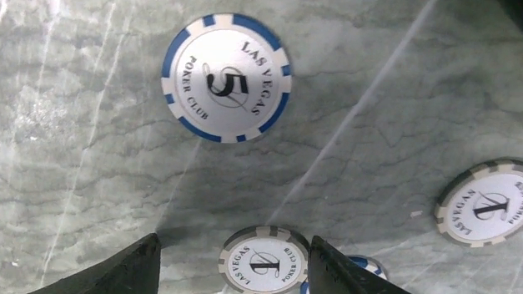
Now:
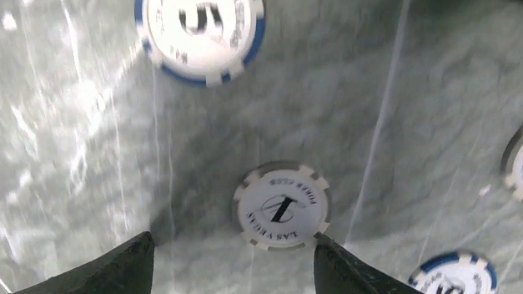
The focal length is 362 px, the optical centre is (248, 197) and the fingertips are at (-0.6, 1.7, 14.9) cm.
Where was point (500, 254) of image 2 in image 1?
[401, 275]
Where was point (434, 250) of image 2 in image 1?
[350, 251]
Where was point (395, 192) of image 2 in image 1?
[340, 183]
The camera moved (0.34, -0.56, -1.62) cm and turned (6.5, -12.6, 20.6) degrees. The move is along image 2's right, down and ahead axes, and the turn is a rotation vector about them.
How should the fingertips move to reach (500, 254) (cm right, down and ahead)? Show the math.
Same point in image 1: (401, 275)
Lens distortion: small
Without the rotation = (401, 275) rotated by (-6.5, 12.6, -20.6) degrees = (540, 247)
Parallax in x = 540 − 500 = 40 px
Pixels from centre = 540 − 248 = 292 px
Depth = (focal length × move right − pixels from centre × move ahead) / parallax = (362 × 0.34 − 292 × (-1.62)) / 40 = (123.08 − (-473.04)) / 40 = 596.12 / 40 = 14.9 cm
Right of the camera = (x − centre x) × depth / focal length = (500 − 248) × 14.9 / 362 = 10.4 cm
Down from the camera = (y − centre y) × depth / focal length = (254 − 197) × 14.9 / 362 = 2.3 cm
From the fingertips = (right, down, depth) − fingertips = (10.4, 2.3, 14.9) − (-0.6, 1.7, 14.9) = (11.0, 0.6, 0.0) cm
Between the fingers? no
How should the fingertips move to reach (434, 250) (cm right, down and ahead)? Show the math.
Same point in image 1: (350, 251)
Lens distortion: small
Without the rotation = (350, 251) rotated by (-6.5, 12.6, -20.6) degrees = (467, 241)
Parallax in x = 467 − 434 = 33 px
Pixels from centre = 467 − 248 = 219 px
Depth = (focal length × move right − pixels from centre × move ahead) / parallax = (362 × 0.34 − 219 × (-1.62)) / 33 = (123.08 − (-354.78)) / 33 = 477.86 / 33 = 14.5 cm
Right of the camera = (x − centre x) × depth / focal length = (434 − 248) × 14.5 / 362 = 7.5 cm
Down from the camera = (y − centre y) × depth / focal length = (250 − 197) × 14.5 / 362 = 2.1 cm
From the fingertips = (right, down, depth) − fingertips = (7.5, 2.1, 14.5) − (-0.6, 1.7, 14.9) = (8.1, 0.4, -0.4) cm
Between the fingers? no
